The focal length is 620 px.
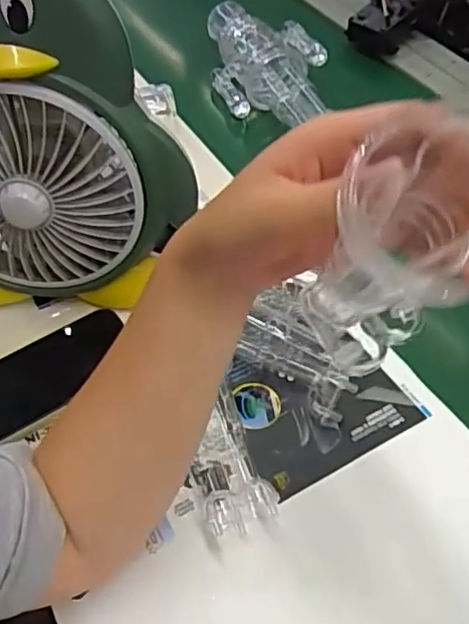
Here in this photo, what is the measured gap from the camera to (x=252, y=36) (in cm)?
78.6

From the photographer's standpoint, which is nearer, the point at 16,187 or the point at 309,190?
the point at 309,190

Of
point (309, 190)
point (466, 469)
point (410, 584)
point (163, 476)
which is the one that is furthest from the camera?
point (466, 469)

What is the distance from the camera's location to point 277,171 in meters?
0.266

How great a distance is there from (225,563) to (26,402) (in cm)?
21.7

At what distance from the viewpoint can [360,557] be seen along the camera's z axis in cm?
44.1

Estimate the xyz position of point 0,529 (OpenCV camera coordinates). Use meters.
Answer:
(-0.126, 0.117, 0.321)

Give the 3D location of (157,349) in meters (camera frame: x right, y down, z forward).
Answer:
(-0.045, 0.022, 0.354)

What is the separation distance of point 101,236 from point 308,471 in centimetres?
25.3

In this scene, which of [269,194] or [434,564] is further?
[434,564]

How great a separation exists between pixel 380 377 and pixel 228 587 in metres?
0.211

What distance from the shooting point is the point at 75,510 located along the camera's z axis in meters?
0.400

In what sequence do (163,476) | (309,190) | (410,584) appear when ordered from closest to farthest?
(309,190)
(163,476)
(410,584)

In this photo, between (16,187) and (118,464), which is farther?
(16,187)

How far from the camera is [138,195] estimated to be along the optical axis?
0.488 meters

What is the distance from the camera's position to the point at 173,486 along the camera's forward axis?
393 mm

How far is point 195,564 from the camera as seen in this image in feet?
1.413

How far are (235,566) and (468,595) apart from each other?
158 millimetres

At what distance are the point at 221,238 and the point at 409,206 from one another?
81 millimetres

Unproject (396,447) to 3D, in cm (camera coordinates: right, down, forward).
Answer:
(12.5, 10.7, 49.0)

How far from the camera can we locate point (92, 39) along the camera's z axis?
0.413 metres

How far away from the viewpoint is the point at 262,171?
0.879 ft

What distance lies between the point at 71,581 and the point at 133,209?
27.9cm
